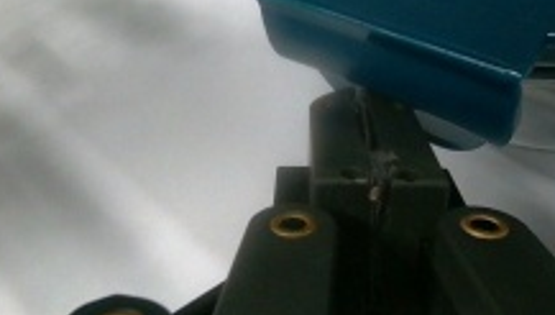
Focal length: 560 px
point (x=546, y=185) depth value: 14.2cm
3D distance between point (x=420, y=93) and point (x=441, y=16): 1.3cm
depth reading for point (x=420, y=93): 8.8cm
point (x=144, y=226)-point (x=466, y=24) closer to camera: Point (x=466, y=24)
